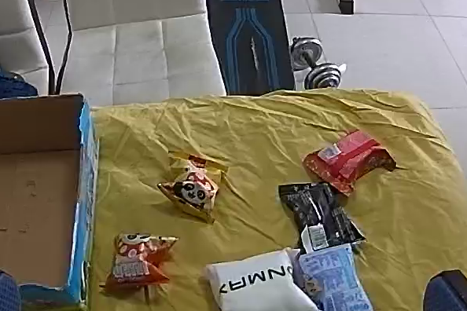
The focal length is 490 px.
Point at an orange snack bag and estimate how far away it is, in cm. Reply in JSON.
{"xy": [139, 263], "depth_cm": 53.0}
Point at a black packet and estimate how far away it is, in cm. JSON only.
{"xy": [320, 218], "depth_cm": 59.3}
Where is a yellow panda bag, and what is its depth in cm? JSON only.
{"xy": [194, 191], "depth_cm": 60.1}
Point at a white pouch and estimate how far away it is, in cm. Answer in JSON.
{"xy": [261, 297], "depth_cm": 49.7}
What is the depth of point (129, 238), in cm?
56.2
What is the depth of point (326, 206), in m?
0.602
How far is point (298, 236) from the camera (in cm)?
60.0
